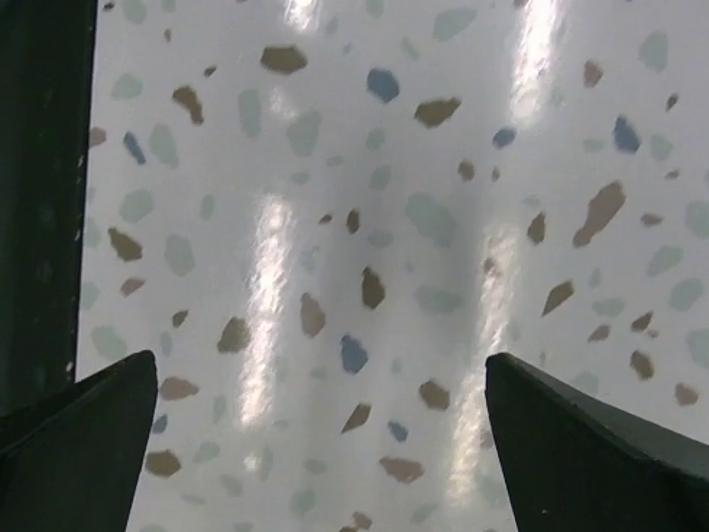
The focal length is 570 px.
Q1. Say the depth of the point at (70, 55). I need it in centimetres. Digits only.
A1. 26.1

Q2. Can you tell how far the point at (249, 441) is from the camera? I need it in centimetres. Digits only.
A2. 27.2

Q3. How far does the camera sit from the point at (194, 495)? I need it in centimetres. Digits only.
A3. 27.8

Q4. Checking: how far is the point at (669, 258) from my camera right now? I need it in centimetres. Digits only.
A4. 24.8

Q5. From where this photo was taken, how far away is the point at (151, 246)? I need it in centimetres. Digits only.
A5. 26.8

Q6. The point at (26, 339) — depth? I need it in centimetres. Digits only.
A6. 27.4

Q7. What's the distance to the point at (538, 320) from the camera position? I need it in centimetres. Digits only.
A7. 25.5

